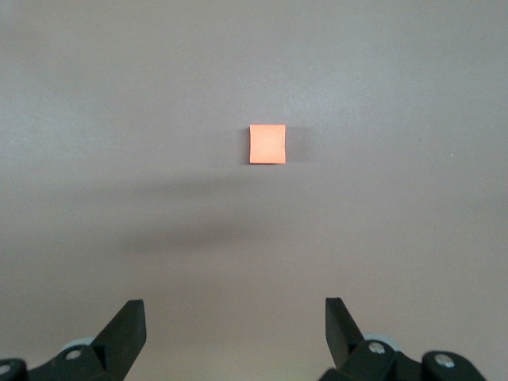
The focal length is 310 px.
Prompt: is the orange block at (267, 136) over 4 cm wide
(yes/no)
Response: Yes.

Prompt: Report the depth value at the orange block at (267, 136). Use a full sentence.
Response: The distance from the camera to the orange block at (267, 136) is 0.526 m.

